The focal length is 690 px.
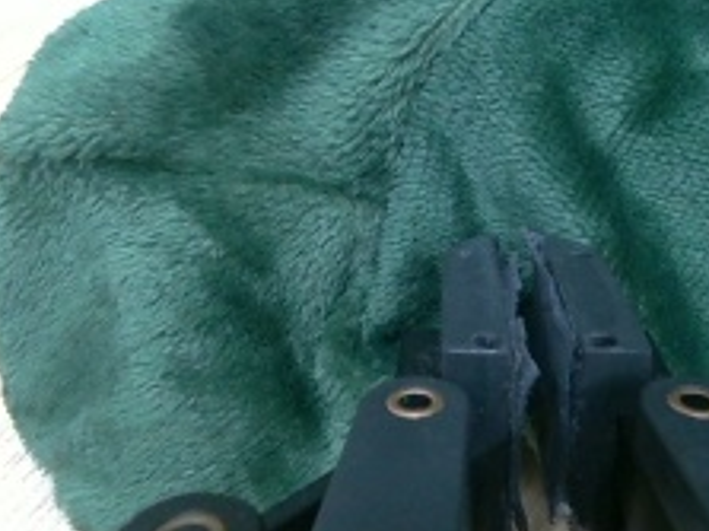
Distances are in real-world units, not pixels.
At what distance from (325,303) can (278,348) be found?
10 mm

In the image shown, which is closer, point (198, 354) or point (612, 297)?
point (612, 297)

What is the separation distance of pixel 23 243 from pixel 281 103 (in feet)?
0.154

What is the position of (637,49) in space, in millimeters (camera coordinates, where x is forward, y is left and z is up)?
(106, -46, 35)

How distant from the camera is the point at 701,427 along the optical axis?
0.062m

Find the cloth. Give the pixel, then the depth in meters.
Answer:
(249, 192), 0.113 meters

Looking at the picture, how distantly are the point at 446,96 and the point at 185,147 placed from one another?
0.043 metres

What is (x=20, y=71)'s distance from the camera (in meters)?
0.181

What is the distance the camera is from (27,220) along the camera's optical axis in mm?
118

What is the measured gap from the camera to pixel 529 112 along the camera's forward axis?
10.7 cm

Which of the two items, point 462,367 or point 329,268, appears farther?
point 329,268

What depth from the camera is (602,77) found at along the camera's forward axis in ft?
0.351

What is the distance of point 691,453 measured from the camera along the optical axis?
5.9 cm

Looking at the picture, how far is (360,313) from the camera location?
99mm

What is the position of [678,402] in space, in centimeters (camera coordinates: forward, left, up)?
(6.7, -3.3, -1.4)

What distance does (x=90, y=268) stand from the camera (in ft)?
0.372

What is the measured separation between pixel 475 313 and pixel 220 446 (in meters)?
0.042

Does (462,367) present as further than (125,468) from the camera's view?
No
